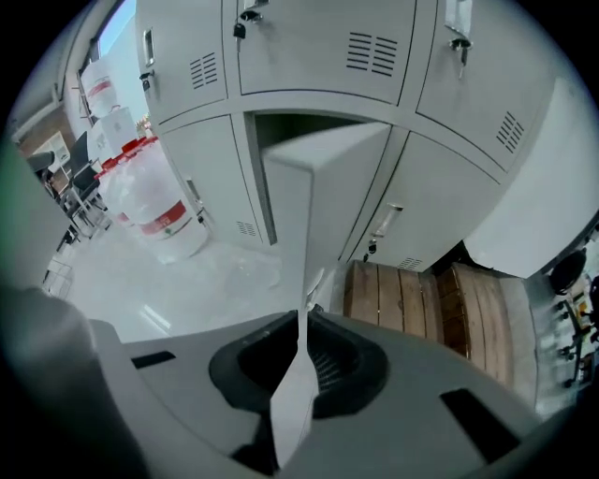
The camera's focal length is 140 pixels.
### If I'm looking through this camera, how far away is the spot at (387, 179)?
roughly 24.5 centimetres

### If I'm looking through this camera, how far away is the spot at (210, 297)?
roughly 46.7 centimetres

### The spot at (397, 175) and the spot at (179, 248): which is further from the camera?
the spot at (179, 248)

### Report the depth value at the spot at (271, 304).
roughly 46.2 centimetres

### What's the distance from my viewpoint to the spot at (397, 254)?
roughly 39.1 centimetres

### Report the depth value at the spot at (425, 276).
roughly 43.5 centimetres

### Compute the norm of the vector from the spot at (397, 175) to the spot at (425, 276).
roughly 44.0 centimetres

